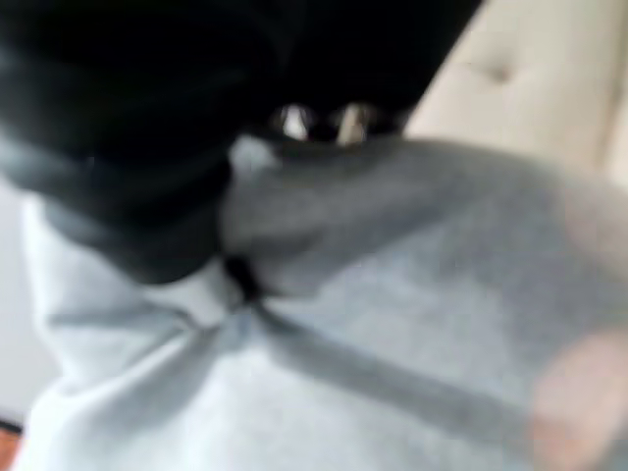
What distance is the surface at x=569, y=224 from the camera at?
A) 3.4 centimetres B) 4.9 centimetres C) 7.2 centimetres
C
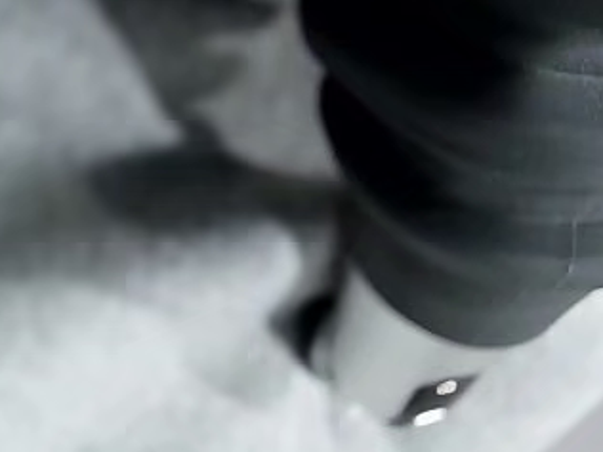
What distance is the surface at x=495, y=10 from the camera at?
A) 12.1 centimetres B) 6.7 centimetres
B
